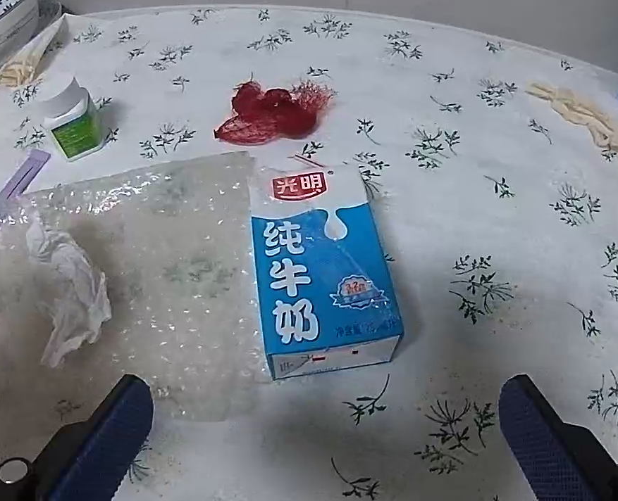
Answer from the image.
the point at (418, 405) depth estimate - 0.211m
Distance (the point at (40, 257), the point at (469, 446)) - 0.271m
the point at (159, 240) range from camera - 0.277m
